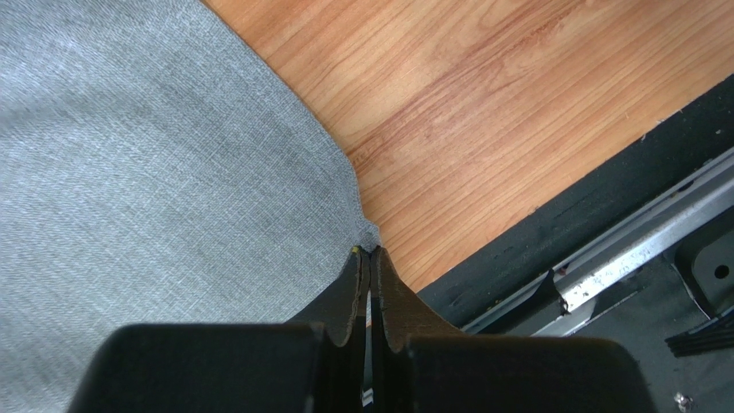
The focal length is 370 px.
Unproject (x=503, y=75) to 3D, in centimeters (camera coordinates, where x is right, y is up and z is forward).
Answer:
(5.2, 5.3, 14.6)

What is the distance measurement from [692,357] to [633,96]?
12.2cm

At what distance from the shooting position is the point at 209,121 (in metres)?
0.15

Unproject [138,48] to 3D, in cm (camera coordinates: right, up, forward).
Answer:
(-8.9, 6.2, 14.0)

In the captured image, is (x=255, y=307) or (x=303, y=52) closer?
(x=303, y=52)

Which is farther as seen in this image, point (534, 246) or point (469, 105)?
point (534, 246)

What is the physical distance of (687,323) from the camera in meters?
0.17

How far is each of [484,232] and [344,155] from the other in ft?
0.22

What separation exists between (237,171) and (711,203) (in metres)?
0.20

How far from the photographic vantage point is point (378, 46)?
0.14 m

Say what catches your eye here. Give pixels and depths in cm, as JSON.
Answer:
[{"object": "napkin", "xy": [155, 172], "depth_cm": 15.1}, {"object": "black rail", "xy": [603, 224], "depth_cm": 18.0}]

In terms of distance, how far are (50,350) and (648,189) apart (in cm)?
28.9

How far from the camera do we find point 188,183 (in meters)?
0.15

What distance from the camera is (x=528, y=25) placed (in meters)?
0.14

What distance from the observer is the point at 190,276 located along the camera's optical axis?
0.530ft

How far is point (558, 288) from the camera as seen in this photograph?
168 millimetres

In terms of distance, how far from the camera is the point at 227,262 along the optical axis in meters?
0.16
